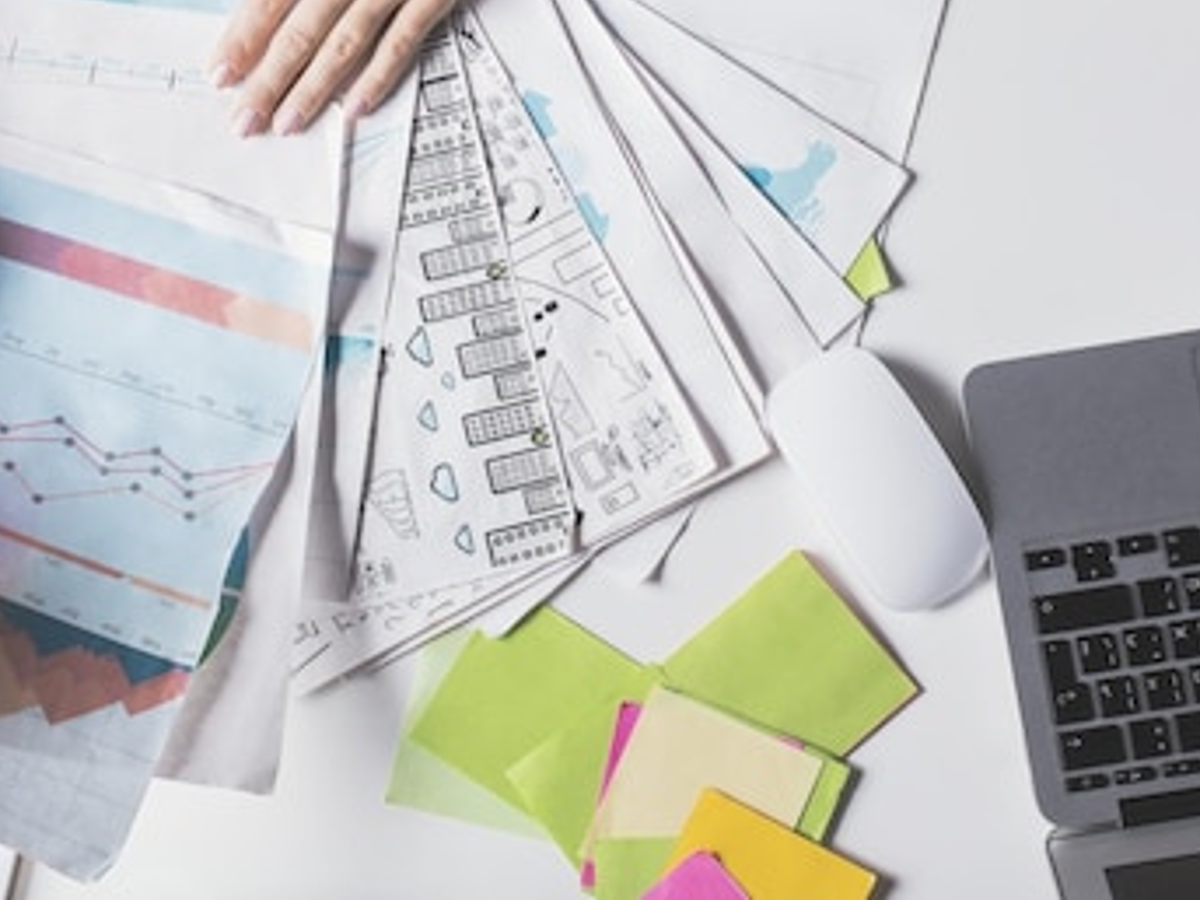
- the computer mouse at column 879, row 478 actual length: 10 centimeters
- 3D dist the computer mouse at column 879, row 478 to the green sticky note at column 795, row 663: 8 centimeters
- breadth of the green sticky note at column 795, row 663: 9 centimeters
- grip width for the computer mouse at column 879, row 478: 5 centimeters
